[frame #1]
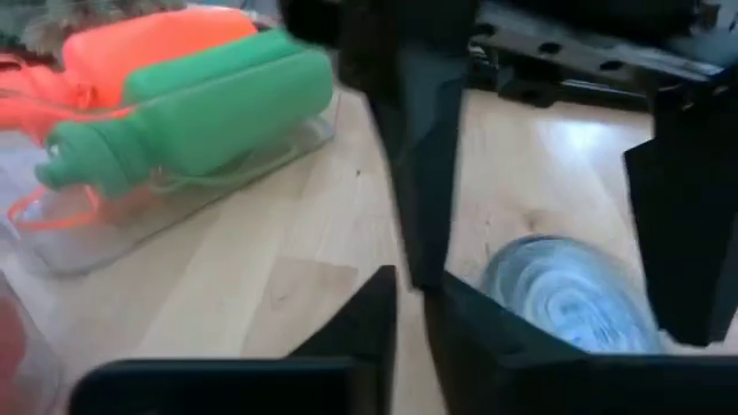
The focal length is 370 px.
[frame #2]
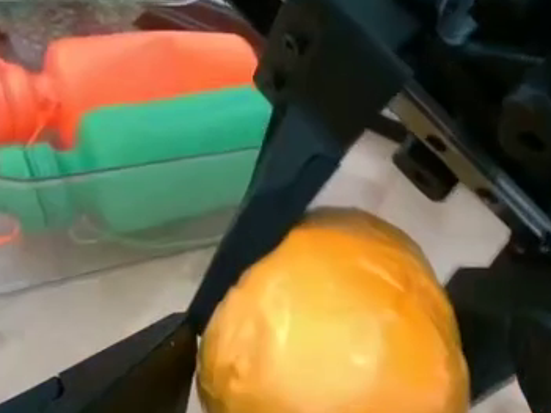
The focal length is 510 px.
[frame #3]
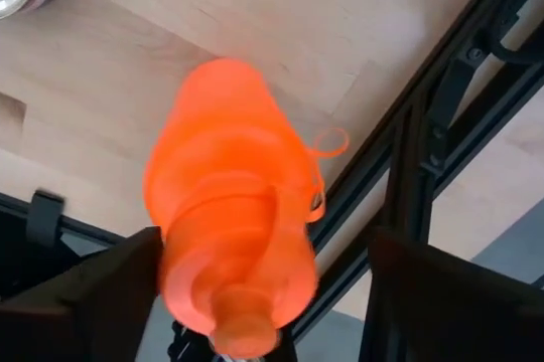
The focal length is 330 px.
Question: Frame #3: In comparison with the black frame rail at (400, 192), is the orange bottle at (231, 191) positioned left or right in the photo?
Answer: Left.

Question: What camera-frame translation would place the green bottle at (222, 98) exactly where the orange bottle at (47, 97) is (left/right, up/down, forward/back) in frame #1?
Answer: Left: 11.1 cm, then up: 0.3 cm, then forward: 0.6 cm.

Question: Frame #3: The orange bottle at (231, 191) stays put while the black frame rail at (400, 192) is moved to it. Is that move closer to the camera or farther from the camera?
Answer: Closer.

